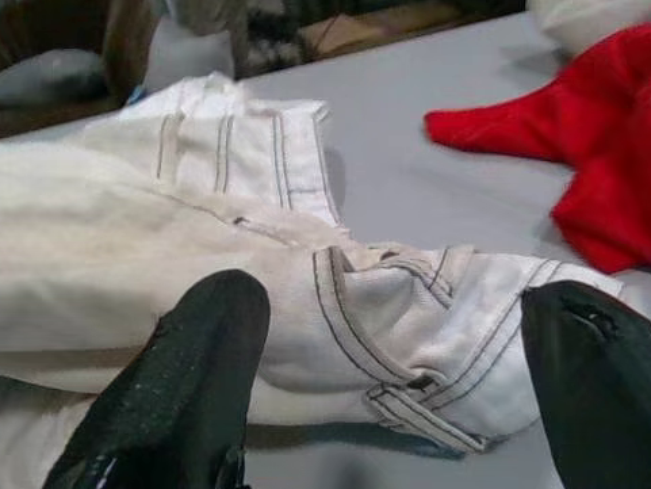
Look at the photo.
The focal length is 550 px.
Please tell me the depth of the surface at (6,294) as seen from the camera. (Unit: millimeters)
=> 162 millimeters.
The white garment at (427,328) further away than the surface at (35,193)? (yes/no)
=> No.
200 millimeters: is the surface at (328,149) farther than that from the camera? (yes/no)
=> Yes.
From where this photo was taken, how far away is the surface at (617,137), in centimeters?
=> 32.2 centimeters.
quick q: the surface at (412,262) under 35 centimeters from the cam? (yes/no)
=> Yes.
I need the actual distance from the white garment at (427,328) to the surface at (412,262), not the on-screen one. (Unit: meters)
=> 0.022 meters.
